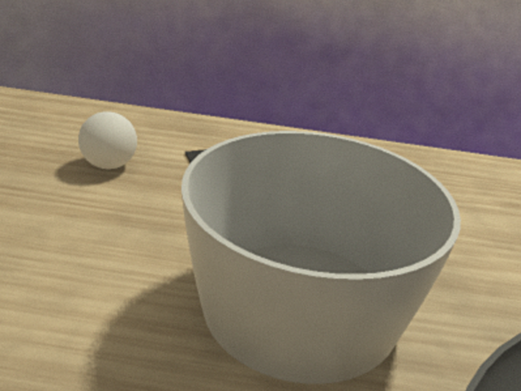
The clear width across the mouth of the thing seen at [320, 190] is 13 centimeters.
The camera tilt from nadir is 59 degrees.
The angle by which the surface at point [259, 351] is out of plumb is 12 degrees.
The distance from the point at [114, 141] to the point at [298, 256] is 16 centimeters.
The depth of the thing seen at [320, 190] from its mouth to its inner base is 7 centimeters.
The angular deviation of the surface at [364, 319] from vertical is 9 degrees.
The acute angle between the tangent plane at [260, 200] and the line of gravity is 11 degrees.
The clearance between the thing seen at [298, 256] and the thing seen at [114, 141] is 12 centimeters.
